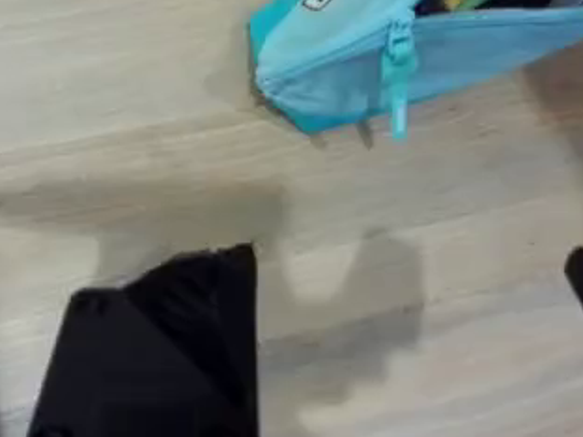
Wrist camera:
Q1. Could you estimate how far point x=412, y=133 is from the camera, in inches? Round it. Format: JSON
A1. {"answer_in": 17}

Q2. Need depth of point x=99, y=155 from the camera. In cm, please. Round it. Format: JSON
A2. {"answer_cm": 38}

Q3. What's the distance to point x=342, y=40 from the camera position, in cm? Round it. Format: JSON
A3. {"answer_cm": 32}

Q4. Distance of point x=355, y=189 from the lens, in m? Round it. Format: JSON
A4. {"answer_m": 0.41}

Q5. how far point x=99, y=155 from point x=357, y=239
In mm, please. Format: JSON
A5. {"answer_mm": 159}

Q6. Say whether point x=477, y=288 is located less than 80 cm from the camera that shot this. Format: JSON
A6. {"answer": true}

